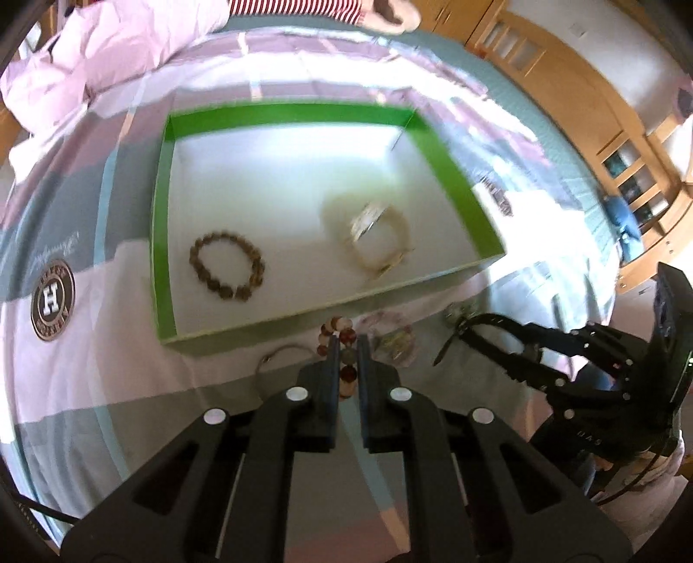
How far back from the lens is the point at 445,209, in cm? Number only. 28
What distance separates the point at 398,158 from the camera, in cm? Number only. 32
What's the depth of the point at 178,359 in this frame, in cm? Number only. 17
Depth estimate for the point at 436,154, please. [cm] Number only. 27
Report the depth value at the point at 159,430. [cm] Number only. 14
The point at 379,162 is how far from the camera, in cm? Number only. 31
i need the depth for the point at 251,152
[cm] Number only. 26
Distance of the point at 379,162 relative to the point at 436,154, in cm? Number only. 8
